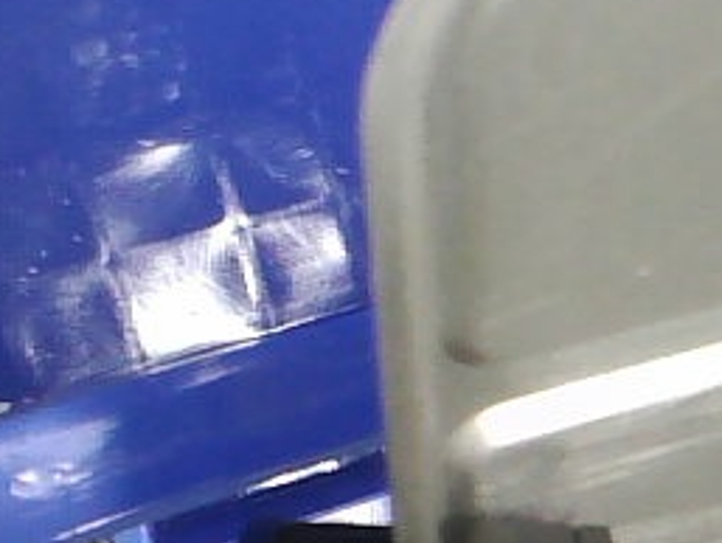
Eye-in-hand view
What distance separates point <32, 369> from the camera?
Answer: 0.319m
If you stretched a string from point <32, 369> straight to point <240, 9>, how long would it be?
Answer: 0.100m
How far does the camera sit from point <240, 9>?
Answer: 0.342m
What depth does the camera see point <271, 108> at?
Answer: 0.339m
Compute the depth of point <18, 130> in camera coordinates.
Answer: 0.326m
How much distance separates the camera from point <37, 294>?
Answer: 0.322m
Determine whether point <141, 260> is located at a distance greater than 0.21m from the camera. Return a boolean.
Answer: true
